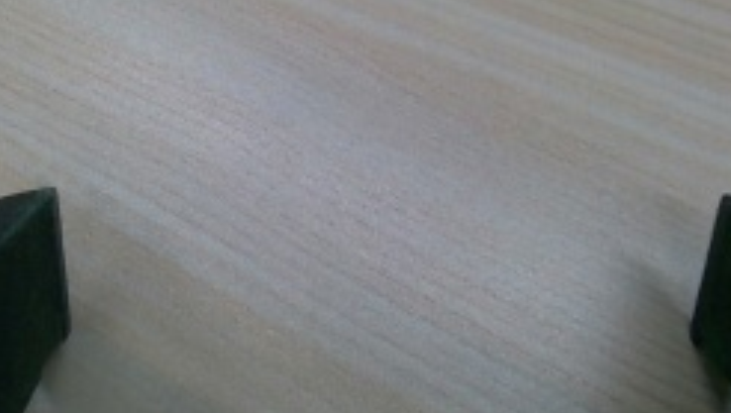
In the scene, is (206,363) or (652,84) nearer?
(206,363)

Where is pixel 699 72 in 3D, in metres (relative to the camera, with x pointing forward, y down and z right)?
(0.124, -0.025, 0.062)

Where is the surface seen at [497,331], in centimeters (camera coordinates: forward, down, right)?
(10.4, 1.9, 2.0)

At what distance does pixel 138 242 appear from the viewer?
10.5cm

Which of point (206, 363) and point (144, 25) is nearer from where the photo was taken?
point (206, 363)

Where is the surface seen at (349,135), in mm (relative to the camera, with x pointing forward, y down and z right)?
(115, -13, -3)

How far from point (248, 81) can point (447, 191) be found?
0.135 feet

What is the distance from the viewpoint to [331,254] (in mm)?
106

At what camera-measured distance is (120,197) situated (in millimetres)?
107

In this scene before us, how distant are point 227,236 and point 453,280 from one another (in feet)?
0.123

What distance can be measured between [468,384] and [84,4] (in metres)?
0.099

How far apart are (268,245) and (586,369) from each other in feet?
0.173

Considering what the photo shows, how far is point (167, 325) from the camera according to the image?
0.100 m

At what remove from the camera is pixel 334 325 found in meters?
0.102

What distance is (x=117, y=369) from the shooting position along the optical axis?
0.098 m

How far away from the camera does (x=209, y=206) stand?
108 mm

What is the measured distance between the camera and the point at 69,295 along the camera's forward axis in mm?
102

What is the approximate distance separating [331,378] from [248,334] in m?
0.014

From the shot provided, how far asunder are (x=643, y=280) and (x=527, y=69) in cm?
4.2

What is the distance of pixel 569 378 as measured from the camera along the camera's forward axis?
4.02 inches
